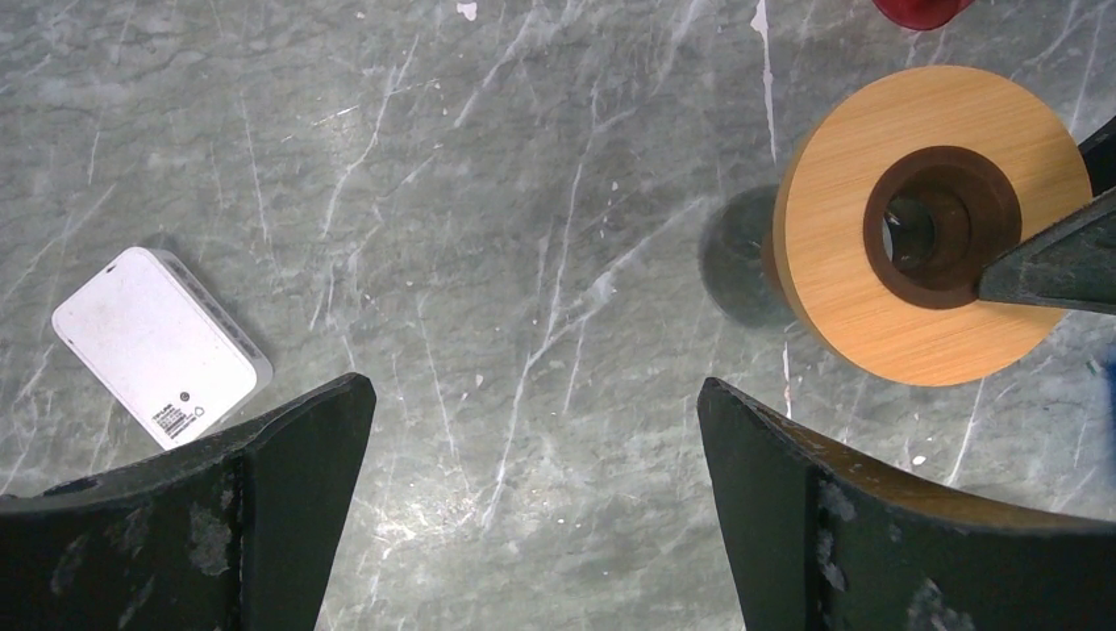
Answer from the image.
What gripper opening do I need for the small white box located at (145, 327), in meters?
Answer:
0.073 meters
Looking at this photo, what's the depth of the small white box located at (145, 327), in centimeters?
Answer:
31.5 centimeters
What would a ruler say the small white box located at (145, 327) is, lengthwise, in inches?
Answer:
4.1 inches
